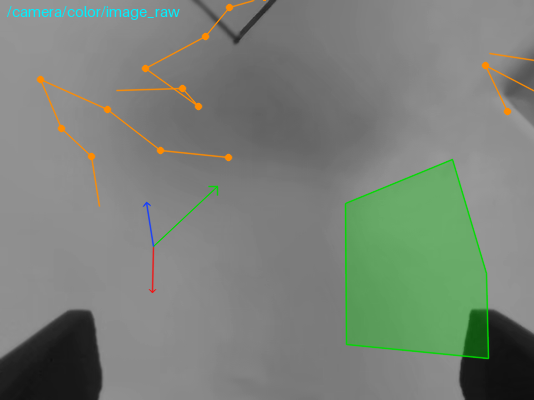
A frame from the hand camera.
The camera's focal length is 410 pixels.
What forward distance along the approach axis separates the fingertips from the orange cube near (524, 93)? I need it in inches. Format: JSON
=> {"estimate_in": 7.3}
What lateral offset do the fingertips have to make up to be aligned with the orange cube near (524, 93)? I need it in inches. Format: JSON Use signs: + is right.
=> {"right_in": 6.4}
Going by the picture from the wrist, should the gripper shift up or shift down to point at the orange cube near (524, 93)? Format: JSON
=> {"estimate": "up"}
